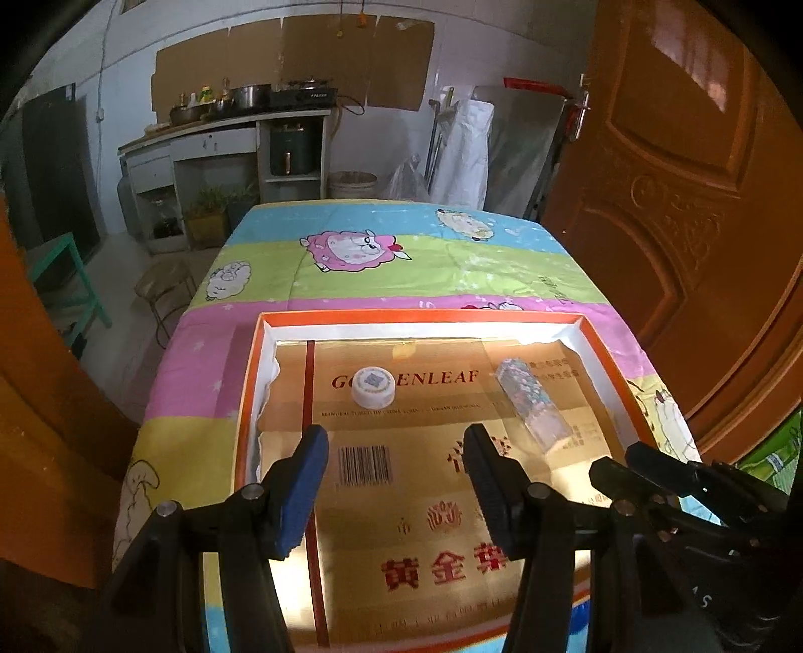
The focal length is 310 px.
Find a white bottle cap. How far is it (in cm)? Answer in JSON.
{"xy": [373, 386], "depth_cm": 20.8}
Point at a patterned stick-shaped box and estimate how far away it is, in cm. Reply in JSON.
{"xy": [532, 407], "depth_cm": 20.3}
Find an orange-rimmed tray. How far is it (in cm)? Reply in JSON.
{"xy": [603, 352], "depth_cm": 24.6}
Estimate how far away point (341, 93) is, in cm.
131.5
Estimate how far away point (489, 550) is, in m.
0.152
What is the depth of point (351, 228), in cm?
39.9
